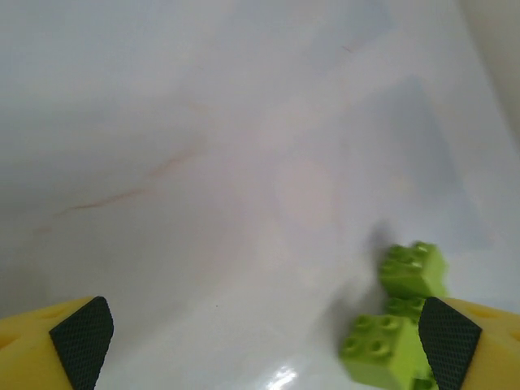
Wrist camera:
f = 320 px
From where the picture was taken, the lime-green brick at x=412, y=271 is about twenty centimetres away.
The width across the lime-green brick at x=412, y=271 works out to four centimetres.
